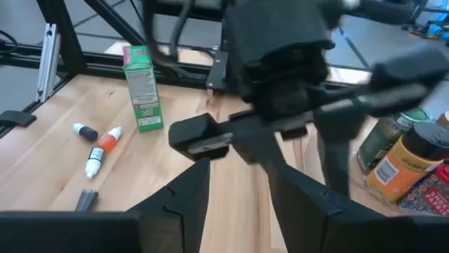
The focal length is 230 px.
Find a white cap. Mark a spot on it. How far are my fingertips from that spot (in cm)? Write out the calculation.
Where the fingertips would meet: pixel (244, 166), depth ≈ 10.9 cm
White cap: pixel (92, 164), depth ≈ 31.8 cm
Forward = object depth - fingertip depth = 31.8 - 10.9 = 20.9 cm
Right of the fingertips ≈ -19.3 cm
Down from the fingertips ≈ 3.4 cm
Distance = √(forward² + right² + down²) = √(20.9² + (-19.3)² + 3.4²) = 28.7 cm
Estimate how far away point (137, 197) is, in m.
0.30
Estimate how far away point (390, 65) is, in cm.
13.5
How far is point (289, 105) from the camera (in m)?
0.15
